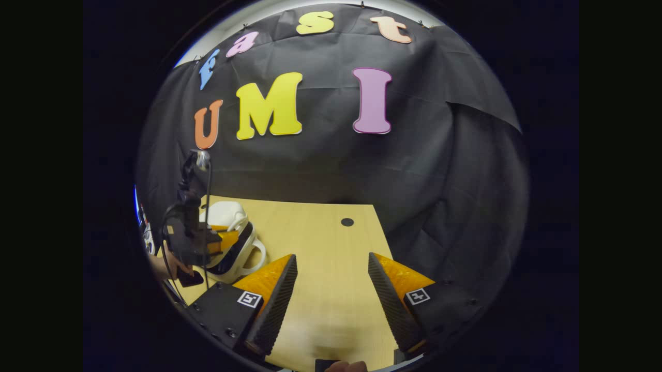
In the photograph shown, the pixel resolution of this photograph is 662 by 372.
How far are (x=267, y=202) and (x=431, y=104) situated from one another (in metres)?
0.974

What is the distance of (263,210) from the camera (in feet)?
2.510

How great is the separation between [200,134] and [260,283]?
936mm

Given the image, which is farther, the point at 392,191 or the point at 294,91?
the point at 392,191

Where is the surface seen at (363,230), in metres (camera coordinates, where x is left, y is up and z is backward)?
(-0.139, -0.130, -0.659)

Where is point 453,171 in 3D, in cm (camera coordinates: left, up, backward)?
(-63.5, 17.4, -68.4)

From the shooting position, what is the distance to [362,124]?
618mm

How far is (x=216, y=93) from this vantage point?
529mm

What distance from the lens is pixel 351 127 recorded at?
628 mm

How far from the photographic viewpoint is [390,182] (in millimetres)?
756

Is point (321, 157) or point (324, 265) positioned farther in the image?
point (321, 157)

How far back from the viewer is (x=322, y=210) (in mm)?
785

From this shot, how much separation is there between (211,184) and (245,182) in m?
0.235

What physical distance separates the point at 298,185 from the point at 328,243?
34.1cm

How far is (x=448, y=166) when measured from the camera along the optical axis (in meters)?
0.712

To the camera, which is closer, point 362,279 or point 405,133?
point 362,279

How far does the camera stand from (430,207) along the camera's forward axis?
0.832 m
